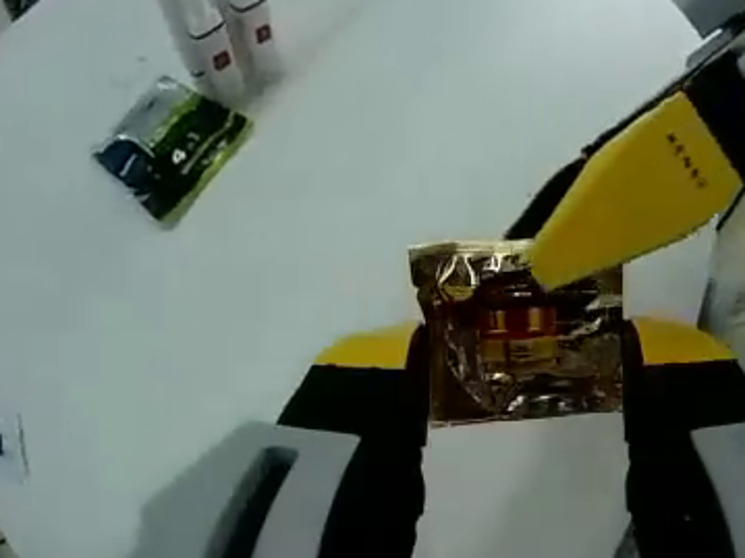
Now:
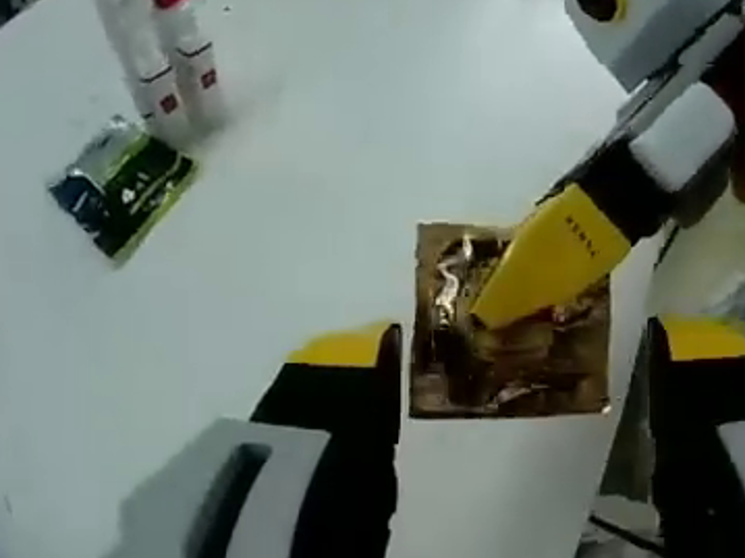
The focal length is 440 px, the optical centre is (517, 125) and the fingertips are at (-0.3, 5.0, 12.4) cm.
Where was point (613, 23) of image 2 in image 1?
out of view
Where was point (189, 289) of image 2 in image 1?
[244, 249]
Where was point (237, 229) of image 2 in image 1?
[294, 185]
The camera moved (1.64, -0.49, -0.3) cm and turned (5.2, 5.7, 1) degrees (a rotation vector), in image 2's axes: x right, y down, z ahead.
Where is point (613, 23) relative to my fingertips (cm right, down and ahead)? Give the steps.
Same point in image 1: out of view, so can't triangulate
Depth by eye ≈ 17.7 cm
Right of the camera ≈ 4.0 cm
Down from the camera ≈ -4.2 cm
Offset = (right, down, depth) − fingertips = (4.0, -4.2, 17.7) − (-0.3, 5.0, 12.4) = (4.3, -9.2, 5.3) cm
Would the fingertips close on that exact spot? no
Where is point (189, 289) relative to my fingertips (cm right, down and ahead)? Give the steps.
Same point in image 1: (244, 249)
Lens distortion: too large to triangulate
Depth by eye ≈ 22.0 cm
Right of the camera ≈ -22.1 cm
Down from the camera ≈ 11.1 cm
Offset = (right, down, depth) − fingertips = (-22.1, 11.1, 22.0) − (-0.3, 5.0, 12.4) = (-21.8, 6.1, 9.6) cm
Would the fingertips close on that exact spot? no
